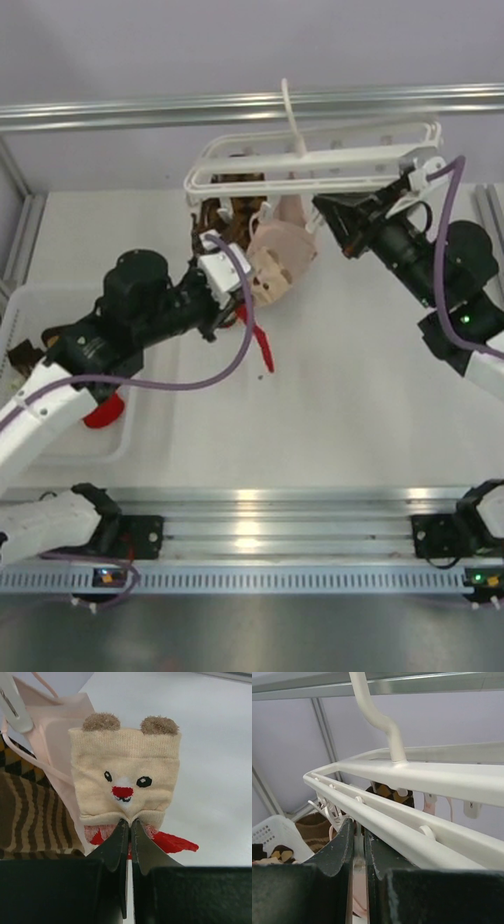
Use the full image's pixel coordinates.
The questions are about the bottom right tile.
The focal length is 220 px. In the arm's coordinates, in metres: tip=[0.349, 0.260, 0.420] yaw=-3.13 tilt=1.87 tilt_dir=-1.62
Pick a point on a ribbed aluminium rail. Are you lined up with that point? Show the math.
Ribbed aluminium rail: at (411, 675)
Going straight down, the gripper lands at: (361, 823)
Gap right in the picture ≈ 0.048 m
Gap up in the picture ≈ 0.045 m
Picture right, in the arm's axes = (cos(yaw), sin(yaw)) = (cos(-3.13), sin(-3.13)) = (-1.000, -0.012)
Picture up, in the arm's axes = (-sin(yaw), cos(yaw)) = (0.012, -1.000)
Move = gap right * picture right + gap up * picture up = 0.048 * (-1.000, -0.012) + 0.045 * (0.012, -1.000) = (-0.047, -0.046) m
Goal = tip + move = (0.349, 0.260) + (-0.047, -0.046) = (0.302, 0.214) m
Distance to move = sqrt((-0.047)^2 + (-0.046)^2) = 0.066 m
Lined up (within 0.02 m)? 0.066 >= 0.02, so no
